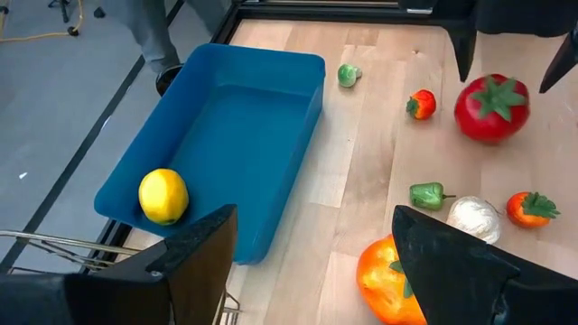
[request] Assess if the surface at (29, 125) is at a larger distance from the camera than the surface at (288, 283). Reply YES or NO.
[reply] YES
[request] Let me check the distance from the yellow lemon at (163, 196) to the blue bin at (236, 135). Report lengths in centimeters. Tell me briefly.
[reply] ~12.5 centimeters
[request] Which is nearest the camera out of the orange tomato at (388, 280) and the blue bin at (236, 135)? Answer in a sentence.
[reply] It looks like the orange tomato is nearer.
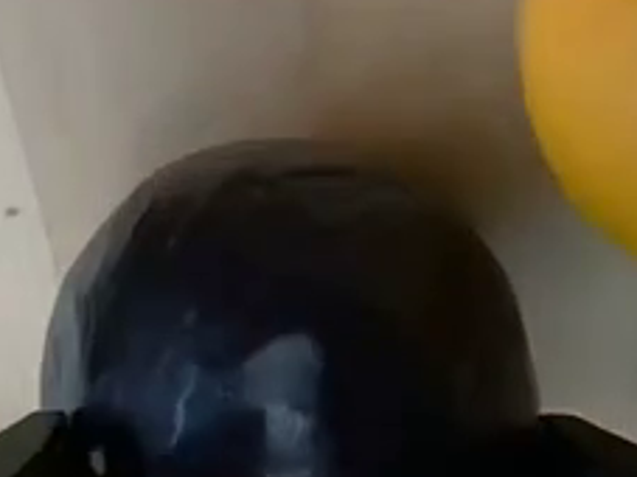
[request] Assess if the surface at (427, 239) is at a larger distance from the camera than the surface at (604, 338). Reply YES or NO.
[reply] NO
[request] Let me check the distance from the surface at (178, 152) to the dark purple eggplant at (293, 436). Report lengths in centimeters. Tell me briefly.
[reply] ~5.8 centimeters
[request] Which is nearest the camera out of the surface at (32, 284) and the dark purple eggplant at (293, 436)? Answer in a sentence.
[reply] It looks like the dark purple eggplant at (293, 436) is nearer.
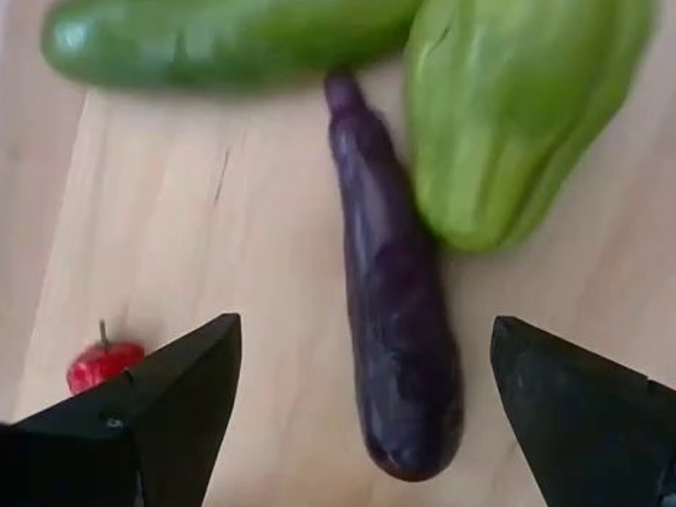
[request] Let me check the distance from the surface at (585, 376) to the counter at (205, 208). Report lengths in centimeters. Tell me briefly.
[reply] ~17.0 centimeters
